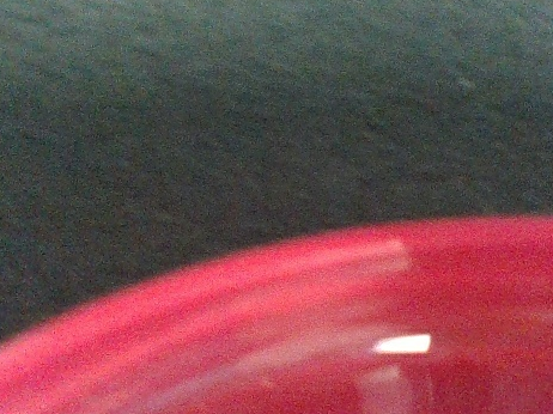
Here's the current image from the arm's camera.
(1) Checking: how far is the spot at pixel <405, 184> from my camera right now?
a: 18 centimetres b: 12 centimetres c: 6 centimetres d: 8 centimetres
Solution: d
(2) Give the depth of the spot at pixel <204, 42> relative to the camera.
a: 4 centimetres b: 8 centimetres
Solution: b
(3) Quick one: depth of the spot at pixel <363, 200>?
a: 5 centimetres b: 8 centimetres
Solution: b
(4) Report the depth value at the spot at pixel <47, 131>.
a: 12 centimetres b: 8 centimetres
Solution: b
